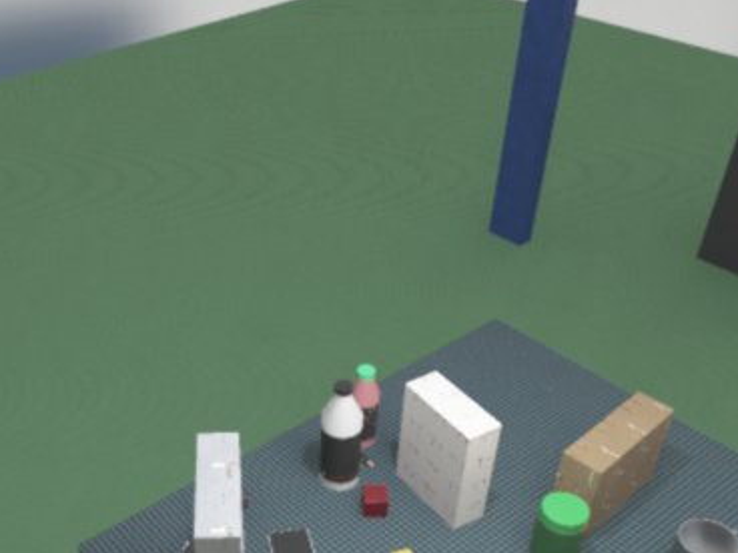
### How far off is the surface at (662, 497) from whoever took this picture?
About 5.1 feet from the camera.

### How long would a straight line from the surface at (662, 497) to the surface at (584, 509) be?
0.8 feet

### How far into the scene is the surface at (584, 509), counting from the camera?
Maybe 4.5 feet.

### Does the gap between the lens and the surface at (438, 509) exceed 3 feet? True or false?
True

